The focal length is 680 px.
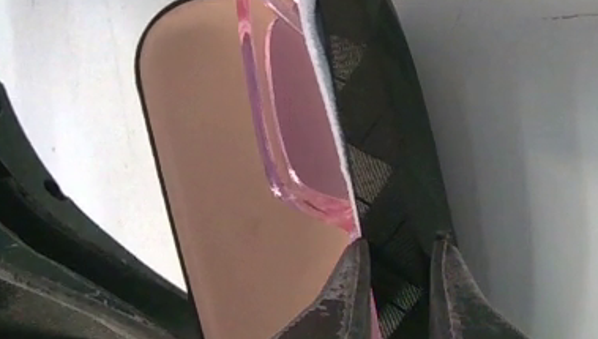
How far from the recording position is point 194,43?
0.208 metres

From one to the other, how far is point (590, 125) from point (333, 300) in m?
0.085

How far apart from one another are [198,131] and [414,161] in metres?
0.082

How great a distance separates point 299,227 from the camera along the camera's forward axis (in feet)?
0.680

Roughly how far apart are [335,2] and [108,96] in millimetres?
259

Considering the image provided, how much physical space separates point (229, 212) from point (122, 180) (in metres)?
0.190

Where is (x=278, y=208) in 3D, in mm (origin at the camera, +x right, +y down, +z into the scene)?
(-5, 12, 209)

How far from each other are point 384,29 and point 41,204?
124 millimetres

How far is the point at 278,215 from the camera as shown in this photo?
209mm

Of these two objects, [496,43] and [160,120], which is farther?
[160,120]

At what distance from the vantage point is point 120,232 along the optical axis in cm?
39.8

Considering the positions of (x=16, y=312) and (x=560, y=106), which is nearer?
(x=560, y=106)

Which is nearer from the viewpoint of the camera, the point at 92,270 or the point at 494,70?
the point at 494,70

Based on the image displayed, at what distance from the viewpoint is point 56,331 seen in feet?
0.641

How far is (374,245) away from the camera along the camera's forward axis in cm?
14.7

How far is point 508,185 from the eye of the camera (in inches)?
6.94

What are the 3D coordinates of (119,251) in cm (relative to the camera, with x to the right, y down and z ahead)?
(-5.5, 2.6, 22.2)

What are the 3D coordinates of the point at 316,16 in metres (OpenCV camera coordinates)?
(0.004, -0.035, 0.157)

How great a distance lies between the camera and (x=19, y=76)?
508 millimetres

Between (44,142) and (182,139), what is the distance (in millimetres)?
304

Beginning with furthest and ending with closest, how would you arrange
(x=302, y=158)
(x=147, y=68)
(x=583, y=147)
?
(x=147, y=68), (x=302, y=158), (x=583, y=147)

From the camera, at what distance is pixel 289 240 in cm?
20.8

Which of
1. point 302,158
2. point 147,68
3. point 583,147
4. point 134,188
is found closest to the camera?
point 583,147
